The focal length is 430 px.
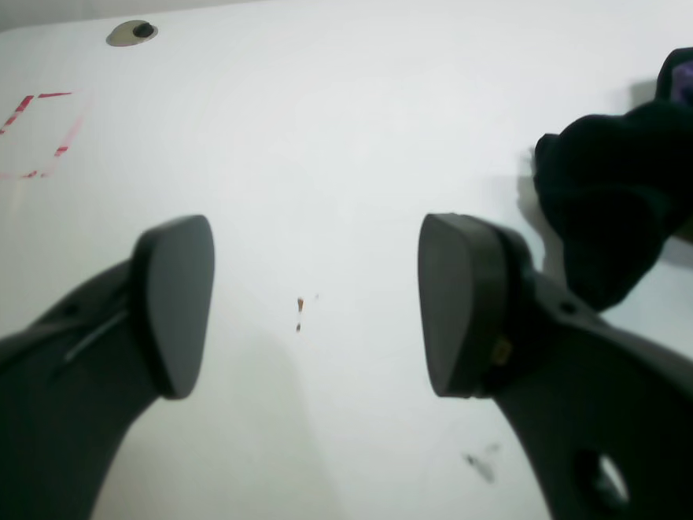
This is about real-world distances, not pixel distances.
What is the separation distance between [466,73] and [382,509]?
1.297ft

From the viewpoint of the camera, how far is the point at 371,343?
23.7 centimetres

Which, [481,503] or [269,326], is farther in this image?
[269,326]

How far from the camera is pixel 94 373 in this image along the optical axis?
7.3 cm

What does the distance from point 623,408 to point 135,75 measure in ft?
1.872

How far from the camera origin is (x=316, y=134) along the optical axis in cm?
37.8

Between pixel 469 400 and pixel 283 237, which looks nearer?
pixel 469 400

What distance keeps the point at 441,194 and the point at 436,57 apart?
0.732 feet

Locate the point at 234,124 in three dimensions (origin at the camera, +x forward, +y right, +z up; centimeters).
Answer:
(40.3, -10.7, 12.8)

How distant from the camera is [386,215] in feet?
0.997

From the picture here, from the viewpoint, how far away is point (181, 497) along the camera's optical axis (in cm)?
19.0

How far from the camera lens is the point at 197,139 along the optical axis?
1.280ft

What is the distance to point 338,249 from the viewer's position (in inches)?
11.23

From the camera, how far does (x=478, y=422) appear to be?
0.204 metres

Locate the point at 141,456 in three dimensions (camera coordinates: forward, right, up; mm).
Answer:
(203, -101, -97)

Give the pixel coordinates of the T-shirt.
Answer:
[634,187]

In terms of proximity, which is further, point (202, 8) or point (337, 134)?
point (202, 8)
